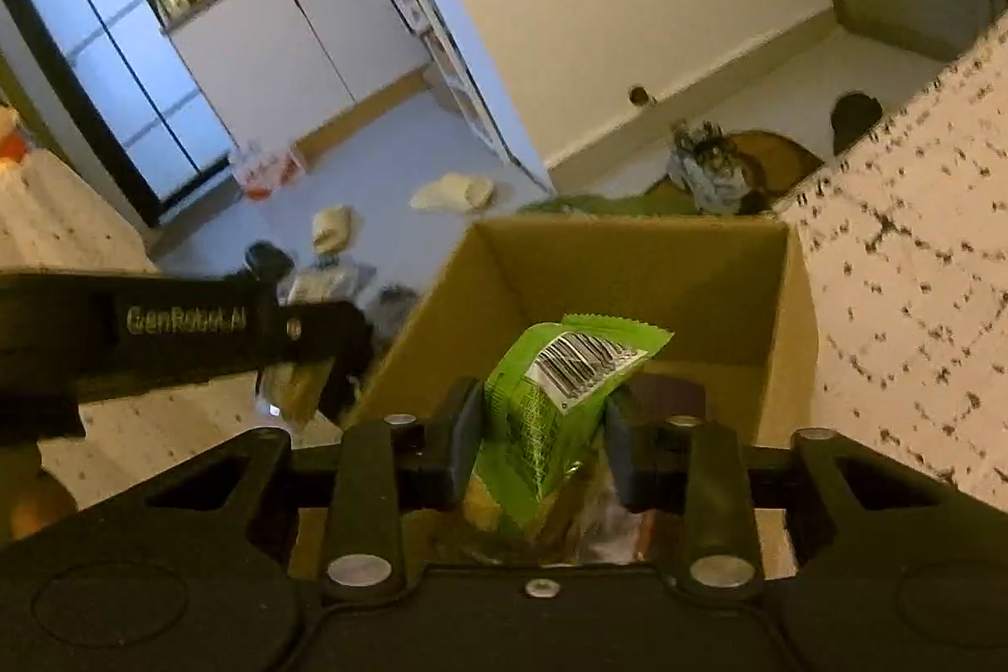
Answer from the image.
Quick question, how long is the green packet @ (546, 394) in cm? Leave out the unit.
4.6
Calculate the distance from the patterned bed cover @ (996, 252) to the green packet @ (546, 394). I need it in cm. Leave out the unit.
28.1
